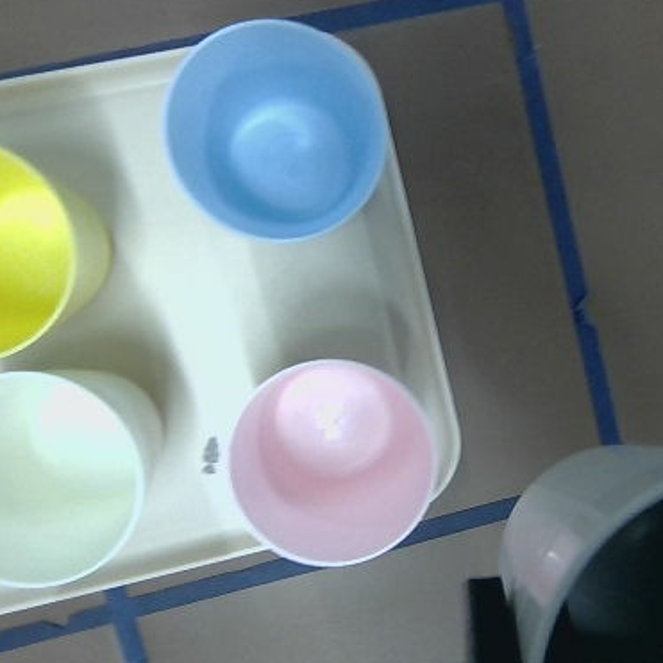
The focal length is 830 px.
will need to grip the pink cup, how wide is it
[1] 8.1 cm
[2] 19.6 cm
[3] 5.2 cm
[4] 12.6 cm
1
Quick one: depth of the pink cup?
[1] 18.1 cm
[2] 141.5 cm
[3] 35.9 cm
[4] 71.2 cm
3
